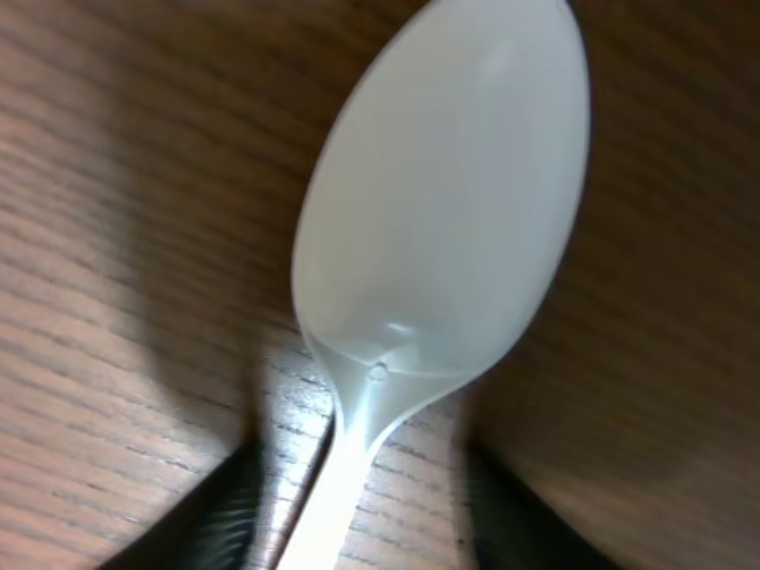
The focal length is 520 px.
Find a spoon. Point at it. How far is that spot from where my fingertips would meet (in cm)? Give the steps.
Where the fingertips would meet: pixel (352, 468), depth ≈ 9.5 cm
Spoon: pixel (445, 190), depth ≈ 7.2 cm
Forward = object depth - fingertip depth = 7.2 - 9.5 = -2.3 cm
Right of the fingertips ≈ 1.3 cm
Down from the fingertips ≈ -4.7 cm
Straight-line distance = sqrt(forward^2 + right^2 + down^2) = sqrt((-2.3)^2 + 1.3^2 + (-4.7)^2) = 5.4 cm
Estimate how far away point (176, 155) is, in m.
0.072
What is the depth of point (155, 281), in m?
0.081
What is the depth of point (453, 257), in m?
0.076
